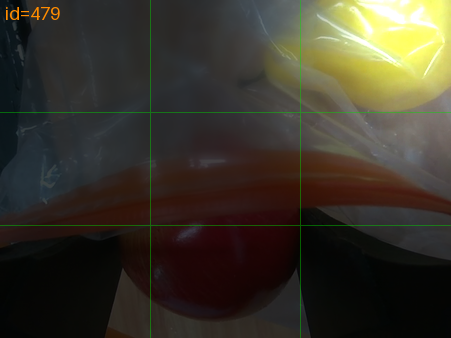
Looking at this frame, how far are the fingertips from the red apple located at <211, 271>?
around 5.8 cm
